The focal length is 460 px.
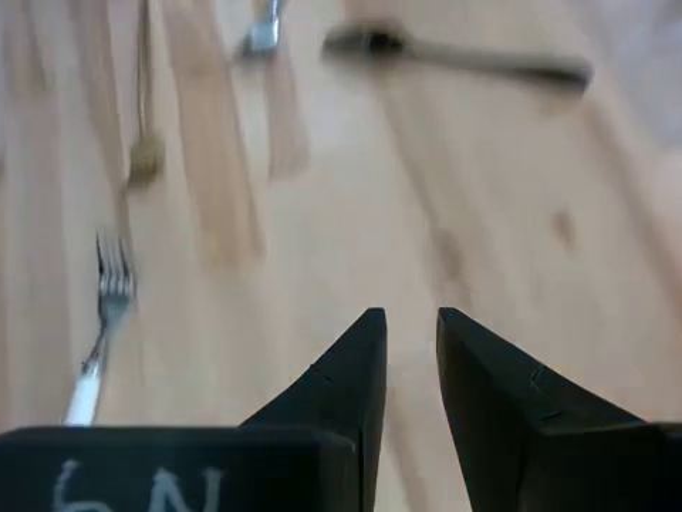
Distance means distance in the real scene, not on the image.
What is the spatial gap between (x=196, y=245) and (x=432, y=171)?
0.505 feet

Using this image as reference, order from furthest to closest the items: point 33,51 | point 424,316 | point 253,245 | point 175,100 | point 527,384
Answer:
point 33,51, point 175,100, point 253,245, point 424,316, point 527,384

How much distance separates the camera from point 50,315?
306mm

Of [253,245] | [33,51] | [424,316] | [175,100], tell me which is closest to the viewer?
[424,316]

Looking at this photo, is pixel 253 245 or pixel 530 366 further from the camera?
pixel 253 245

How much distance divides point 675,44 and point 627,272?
0.151 metres

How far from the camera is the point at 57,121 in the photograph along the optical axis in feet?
1.159

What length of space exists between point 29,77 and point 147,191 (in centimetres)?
15.7

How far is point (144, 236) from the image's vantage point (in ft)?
1.010

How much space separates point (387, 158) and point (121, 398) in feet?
0.697

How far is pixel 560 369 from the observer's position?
0.231 metres

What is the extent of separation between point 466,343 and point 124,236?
0.281 meters

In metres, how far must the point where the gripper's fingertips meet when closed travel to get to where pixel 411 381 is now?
0.148

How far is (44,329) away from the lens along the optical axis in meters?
0.303

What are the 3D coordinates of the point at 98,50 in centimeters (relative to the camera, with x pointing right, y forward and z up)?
(-18.5, 36.5, 15.8)

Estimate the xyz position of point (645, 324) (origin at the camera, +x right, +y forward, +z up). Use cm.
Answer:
(15.9, 22.7, -3.6)

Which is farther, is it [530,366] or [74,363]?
[74,363]

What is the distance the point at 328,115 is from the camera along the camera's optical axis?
30.4 cm

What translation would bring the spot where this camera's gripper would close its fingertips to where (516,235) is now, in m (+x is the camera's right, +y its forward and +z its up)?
(0.081, 0.147, 0.029)

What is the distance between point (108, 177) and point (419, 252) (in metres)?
0.220

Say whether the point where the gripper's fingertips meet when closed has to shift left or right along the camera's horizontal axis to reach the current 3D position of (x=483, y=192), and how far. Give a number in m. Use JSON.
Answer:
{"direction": "right", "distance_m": 0.065}

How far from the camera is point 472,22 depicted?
0.300 metres

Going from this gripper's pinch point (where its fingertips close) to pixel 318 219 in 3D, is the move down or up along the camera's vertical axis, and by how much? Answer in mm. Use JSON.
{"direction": "up", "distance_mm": 39}

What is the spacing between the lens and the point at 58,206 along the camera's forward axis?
0.329 meters

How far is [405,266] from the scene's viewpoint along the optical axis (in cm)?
26.4

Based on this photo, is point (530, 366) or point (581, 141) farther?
point (581, 141)

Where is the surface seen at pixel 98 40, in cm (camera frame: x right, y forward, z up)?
(-18.7, 36.8, 16.7)
